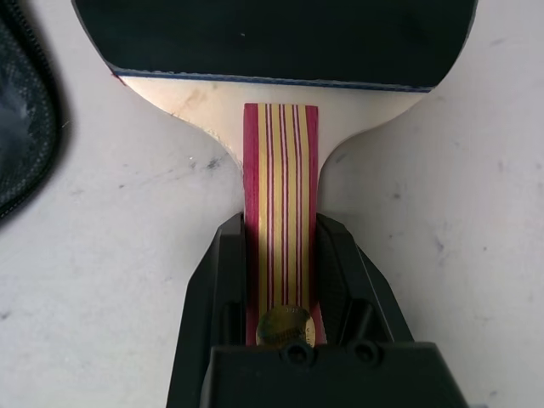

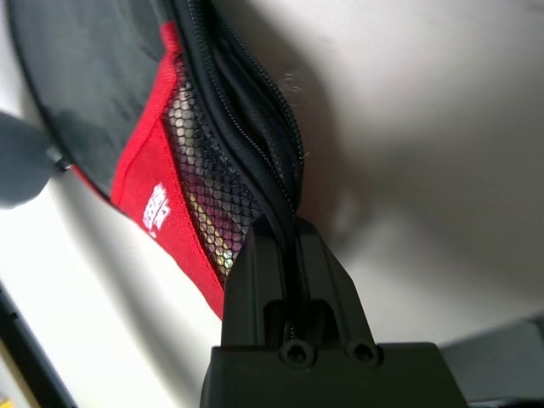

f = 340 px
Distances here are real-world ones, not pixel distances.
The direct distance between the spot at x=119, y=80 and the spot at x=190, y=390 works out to 29.2 cm.
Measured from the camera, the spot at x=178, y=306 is 29.2 cm away.
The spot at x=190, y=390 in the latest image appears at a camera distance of 33.2 cm.
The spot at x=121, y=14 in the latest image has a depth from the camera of 19.8 cm.
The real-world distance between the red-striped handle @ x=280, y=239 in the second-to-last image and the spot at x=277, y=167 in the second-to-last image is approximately 2.5 cm.
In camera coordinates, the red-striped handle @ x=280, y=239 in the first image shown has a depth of 11.4 cm.
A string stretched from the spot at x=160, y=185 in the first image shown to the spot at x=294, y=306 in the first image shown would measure 7.4 cm.
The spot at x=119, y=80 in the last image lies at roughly 20.8 cm from the camera.
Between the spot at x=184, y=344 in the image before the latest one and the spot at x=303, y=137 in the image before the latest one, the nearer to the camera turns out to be the spot at x=184, y=344 in the image before the latest one.
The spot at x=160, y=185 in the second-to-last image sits 14.1 cm from the camera.
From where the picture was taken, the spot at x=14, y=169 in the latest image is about 27.3 cm away.
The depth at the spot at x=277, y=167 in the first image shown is 11.4 cm.
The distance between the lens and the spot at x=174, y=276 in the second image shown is 28.1 cm.
